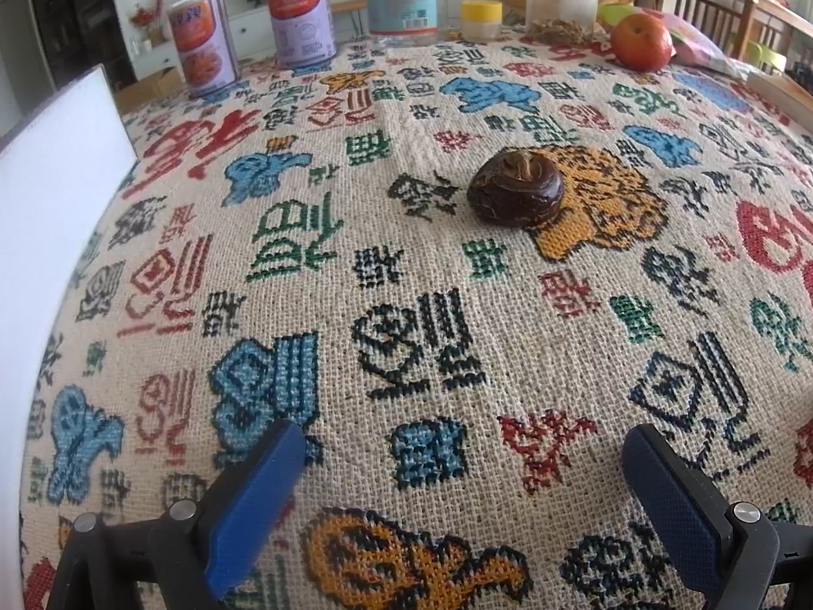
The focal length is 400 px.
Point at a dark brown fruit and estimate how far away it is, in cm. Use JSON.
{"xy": [516, 187], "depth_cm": 15.3}
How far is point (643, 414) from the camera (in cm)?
11.5
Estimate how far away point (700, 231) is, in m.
0.170
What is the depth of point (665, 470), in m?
0.081
